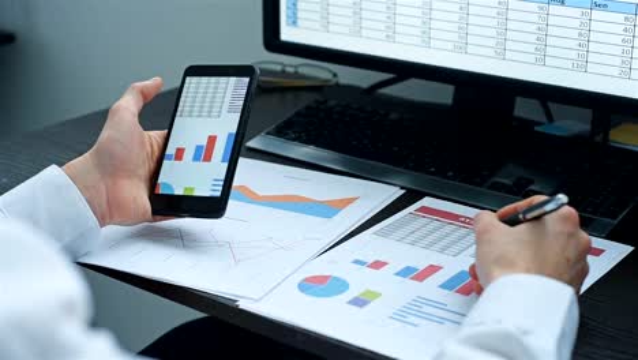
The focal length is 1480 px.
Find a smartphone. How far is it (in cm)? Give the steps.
Pixel: (203, 142)
Endpoints: (180, 216), (228, 66)
Size in the image = √((228 − 180)² + (216 − 66)²) = 157 px
Real size ≈ 15.1 cm
Distance = focal length × real size ÷ size in the image = 1480 × 15.1 ÷ 157 = 142.3 cm
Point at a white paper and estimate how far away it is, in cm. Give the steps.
Pixel: (248, 232)
Endpoints: (85, 262), (401, 191)
Size in the image = √((401 − 85)² + (262 − 191)²) = 324 px
Real size ≈ 30.0 cm
Distance = focal length × real size ÷ size in the image = 1480 × 30.0 ÷ 324 = 137.0 cm
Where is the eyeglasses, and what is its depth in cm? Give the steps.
Pixel: (295, 75)
Endpoints: (261, 72), (338, 77)
Size in the image = √((338 − 261)² + (77 − 72)²) = 77 px
Real size ≈ 9.9 cm
Distance = focal length × real size ÷ size in the image = 1480 × 9.9 ÷ 77 = 190.3 cm
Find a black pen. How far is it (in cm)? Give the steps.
Pixel: (537, 210)
Endpoints: (505, 222), (567, 198)
Size in the image = √((567 − 505)² + (222 − 198)²) = 66 px
Real size ≈ 5.6 cm
Distance = focal length × real size ÷ size in the image = 1480 × 5.6 ÷ 66 = 125.6 cm
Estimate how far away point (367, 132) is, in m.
1.593
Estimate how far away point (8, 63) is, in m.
2.401
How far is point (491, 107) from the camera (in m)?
1.662
